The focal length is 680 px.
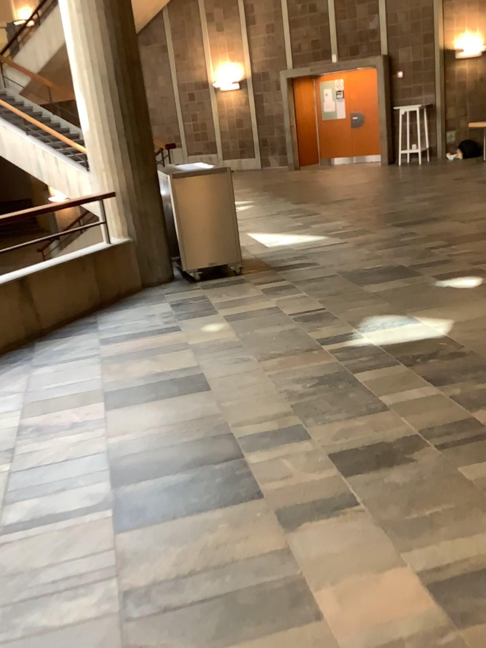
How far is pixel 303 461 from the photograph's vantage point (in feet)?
9.73

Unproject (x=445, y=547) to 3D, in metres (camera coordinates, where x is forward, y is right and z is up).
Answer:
(2.27, 0.69, -0.76)

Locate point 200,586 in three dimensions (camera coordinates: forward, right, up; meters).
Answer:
(2.25, -0.14, -0.87)

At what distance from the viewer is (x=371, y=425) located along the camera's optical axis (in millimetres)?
3199

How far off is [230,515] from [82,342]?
2.66 metres

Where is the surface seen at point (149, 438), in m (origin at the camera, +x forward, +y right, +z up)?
(3.35, -0.46, -0.56)

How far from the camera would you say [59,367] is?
450 cm

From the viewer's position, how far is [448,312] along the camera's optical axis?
4.62 meters

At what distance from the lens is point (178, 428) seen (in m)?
3.41

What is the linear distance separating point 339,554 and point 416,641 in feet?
1.48

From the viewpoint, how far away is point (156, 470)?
3.03 meters

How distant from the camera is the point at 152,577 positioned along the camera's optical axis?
2.33 meters

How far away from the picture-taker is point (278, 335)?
4.59 meters

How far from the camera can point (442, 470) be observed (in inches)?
108

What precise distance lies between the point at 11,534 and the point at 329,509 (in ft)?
4.07
